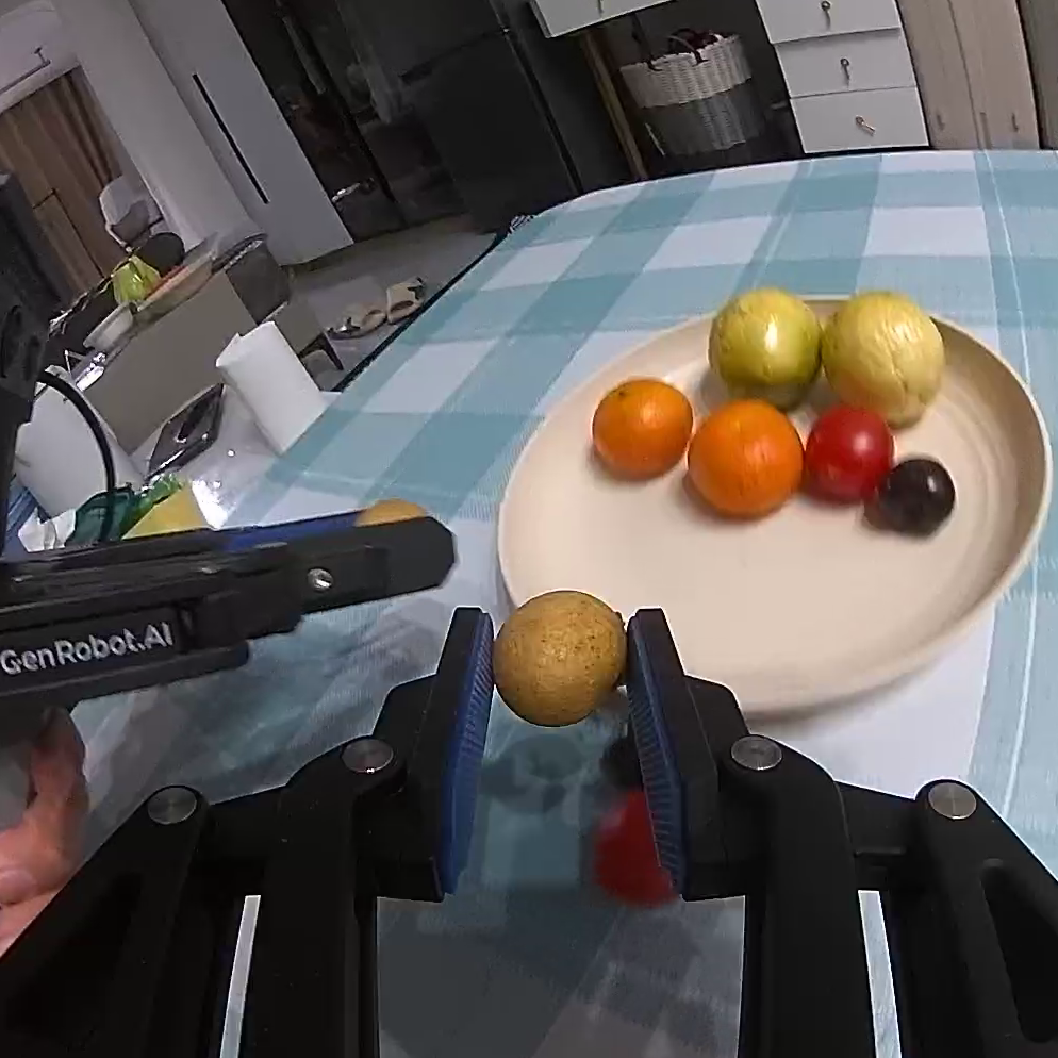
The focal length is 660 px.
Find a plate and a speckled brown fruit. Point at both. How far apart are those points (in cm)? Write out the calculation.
Plate: pixel (740, 589), depth ≈ 20.6 cm
Speckled brown fruit: pixel (559, 658), depth ≈ 10.7 cm
Offset in the image plane ≈ 6.0 cm
Depth offset = 20.6 - 10.7 = 9.9 cm
Distance = √(offset in the image plane² + depth offset²) = √(6.0² + 9.9²) = 11.6 cm
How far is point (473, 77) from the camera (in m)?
1.782
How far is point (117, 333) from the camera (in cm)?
107.9
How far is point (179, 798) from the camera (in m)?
0.064
